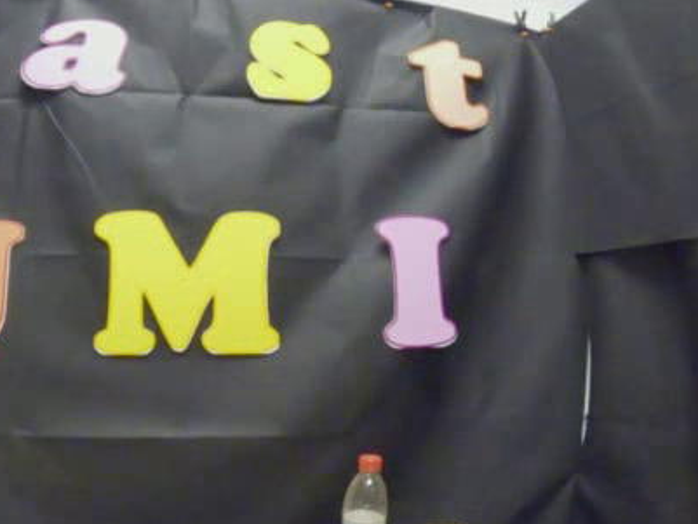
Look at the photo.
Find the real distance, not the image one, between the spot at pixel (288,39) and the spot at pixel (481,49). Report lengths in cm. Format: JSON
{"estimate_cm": 50.5}
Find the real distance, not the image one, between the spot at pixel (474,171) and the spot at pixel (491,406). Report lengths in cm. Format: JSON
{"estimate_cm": 58.8}
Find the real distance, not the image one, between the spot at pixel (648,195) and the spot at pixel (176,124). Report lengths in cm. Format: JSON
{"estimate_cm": 100.5}
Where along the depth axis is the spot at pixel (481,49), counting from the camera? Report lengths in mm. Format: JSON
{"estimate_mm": 1343}
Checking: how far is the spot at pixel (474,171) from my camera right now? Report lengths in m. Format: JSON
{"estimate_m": 1.231}
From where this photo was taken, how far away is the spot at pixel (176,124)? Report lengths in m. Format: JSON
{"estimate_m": 1.069}
